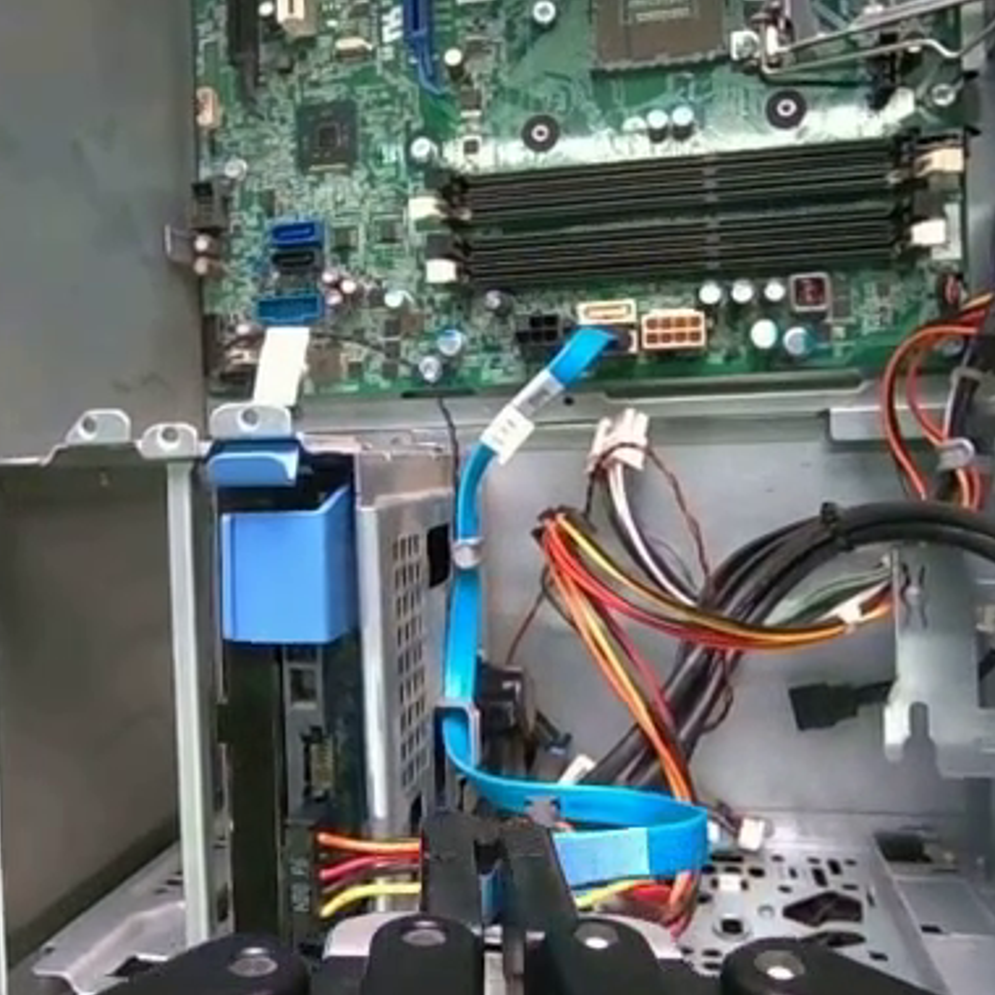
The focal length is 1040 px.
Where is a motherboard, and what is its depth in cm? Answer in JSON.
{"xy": [509, 116], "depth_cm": 33.4}
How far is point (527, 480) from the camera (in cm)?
34.4
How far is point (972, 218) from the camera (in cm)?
30.4
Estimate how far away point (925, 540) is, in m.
0.255
